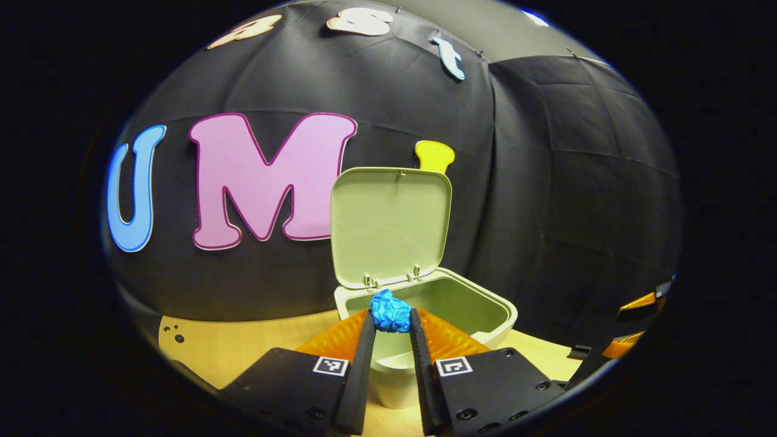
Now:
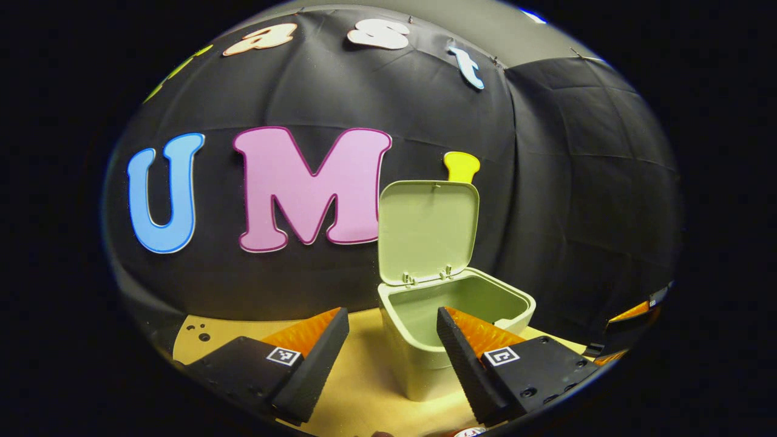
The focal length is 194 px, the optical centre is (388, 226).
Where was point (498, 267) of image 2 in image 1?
[471, 267]
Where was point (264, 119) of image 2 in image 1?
[223, 106]
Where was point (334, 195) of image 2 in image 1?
[289, 186]
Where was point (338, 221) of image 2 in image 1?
[294, 215]
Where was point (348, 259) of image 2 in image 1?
[306, 257]
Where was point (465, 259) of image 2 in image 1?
[436, 258]
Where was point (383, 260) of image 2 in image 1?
[339, 258]
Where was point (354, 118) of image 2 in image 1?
[318, 103]
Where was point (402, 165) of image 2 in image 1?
[368, 154]
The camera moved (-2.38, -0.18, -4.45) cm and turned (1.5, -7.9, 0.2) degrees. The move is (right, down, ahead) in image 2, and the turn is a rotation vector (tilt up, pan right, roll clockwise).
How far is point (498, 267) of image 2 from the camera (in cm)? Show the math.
In image 1: (471, 267)
Lens distortion: too large to triangulate
Depth ≈ 77.5 cm
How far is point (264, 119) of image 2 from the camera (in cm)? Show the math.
In image 1: (223, 106)
Lens distortion: too large to triangulate
Depth ≈ 27.6 cm
